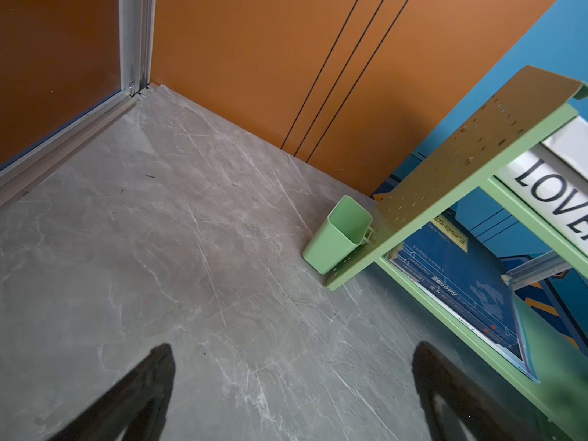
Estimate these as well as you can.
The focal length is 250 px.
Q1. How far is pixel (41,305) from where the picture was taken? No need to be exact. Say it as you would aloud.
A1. Two hundred forty-nine millimetres

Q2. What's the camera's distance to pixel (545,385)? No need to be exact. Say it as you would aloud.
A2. Three hundred fifty-two millimetres

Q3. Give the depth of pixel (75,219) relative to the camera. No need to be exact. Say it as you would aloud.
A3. Three hundred seven millimetres

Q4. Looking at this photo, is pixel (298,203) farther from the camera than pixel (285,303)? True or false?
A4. True

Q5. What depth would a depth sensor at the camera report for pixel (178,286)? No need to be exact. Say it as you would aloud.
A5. Three hundred twenty millimetres

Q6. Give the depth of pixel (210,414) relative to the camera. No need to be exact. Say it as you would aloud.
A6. Two hundred sixty-four millimetres

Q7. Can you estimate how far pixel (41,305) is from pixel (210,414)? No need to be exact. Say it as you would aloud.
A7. One hundred ninety-nine millimetres

